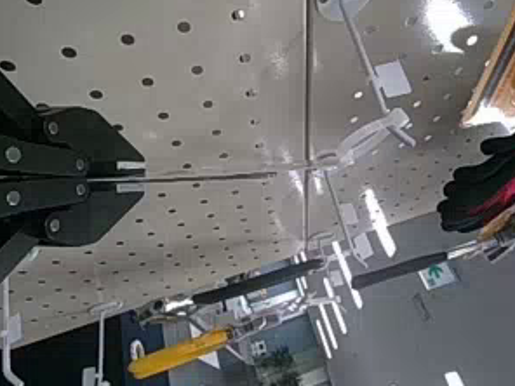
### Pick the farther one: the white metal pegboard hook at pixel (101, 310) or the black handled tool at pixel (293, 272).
the white metal pegboard hook

